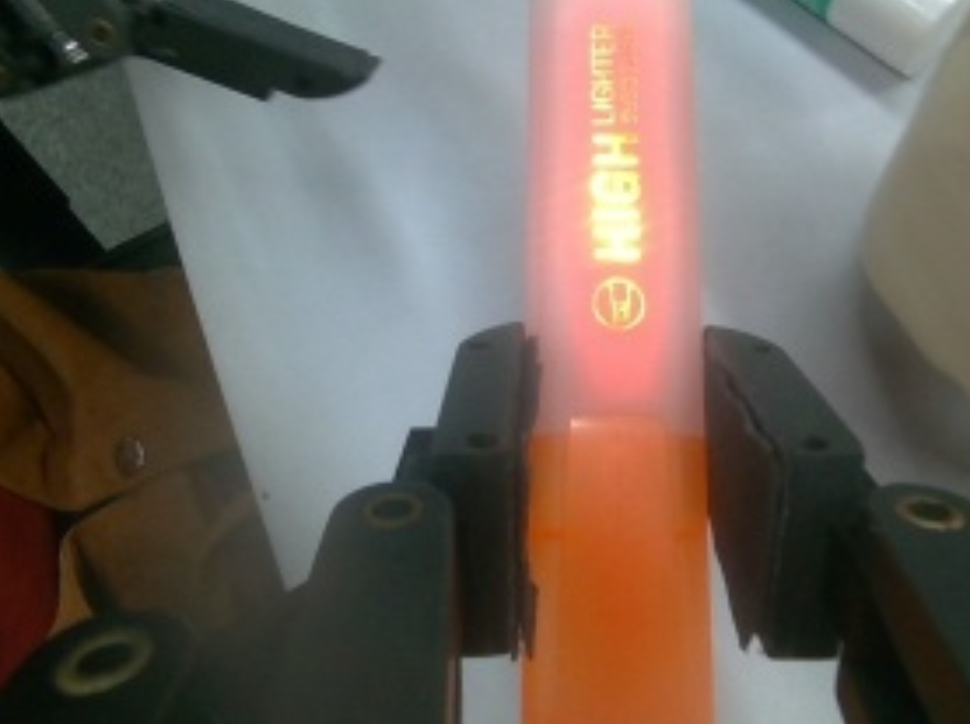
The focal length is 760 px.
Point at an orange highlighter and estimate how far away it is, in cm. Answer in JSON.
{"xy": [614, 694], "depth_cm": 7.7}
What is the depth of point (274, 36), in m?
0.144
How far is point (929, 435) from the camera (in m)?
0.166
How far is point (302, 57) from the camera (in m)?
0.142
